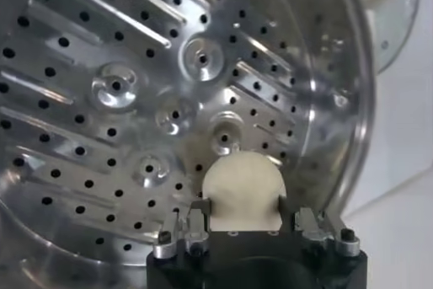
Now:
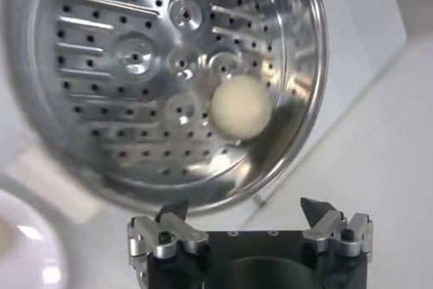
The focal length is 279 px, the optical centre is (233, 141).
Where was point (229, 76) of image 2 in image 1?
[228, 150]
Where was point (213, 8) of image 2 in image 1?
[240, 63]
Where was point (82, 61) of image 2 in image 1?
[40, 67]
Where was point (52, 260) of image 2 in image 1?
out of view
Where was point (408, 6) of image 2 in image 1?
out of view
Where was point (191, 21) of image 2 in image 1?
[206, 69]
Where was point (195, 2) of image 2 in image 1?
[220, 49]
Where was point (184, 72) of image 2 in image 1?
[173, 125]
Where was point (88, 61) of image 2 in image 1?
[48, 70]
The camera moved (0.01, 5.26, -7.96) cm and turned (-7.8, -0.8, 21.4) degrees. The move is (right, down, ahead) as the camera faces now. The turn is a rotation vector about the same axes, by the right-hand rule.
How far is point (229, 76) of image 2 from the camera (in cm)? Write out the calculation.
Same point in image 1: (228, 150)
Lens distortion: small
Without the rotation = (228, 150) rotated by (7.8, 0.8, -21.4) degrees = (228, 113)
Shift in y = 113 − 76 = 37 px
Pixels from centre = 113 − 141 = -28 px
Depth = (focal length × move down − pixels from centre × move ahead) / shift = (279 × 5.26 − (-28) × (-7.96)) / 37 = (1467.54 − 222.88) / 37 = 1244.66 / 37 = 33.6 cm
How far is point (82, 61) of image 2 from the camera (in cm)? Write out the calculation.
Same point in image 1: (40, 67)
Lens distortion: small
Without the rotation = (40, 67) rotated by (7.8, 0.8, -21.4) degrees = (19, 104)
Shift in x = 19 − 82 = -63 px
Pixels from centre = 19 − 233 = -214 px
Depth = (focal length × move right − pixels from centre × move ahead) / shift = (279 × 0.01 − (-214) × (-7.96)) / (-63) = (2.79 − 1703.44) / (-63) = -1700.65 / (-63) = 27.0 cm
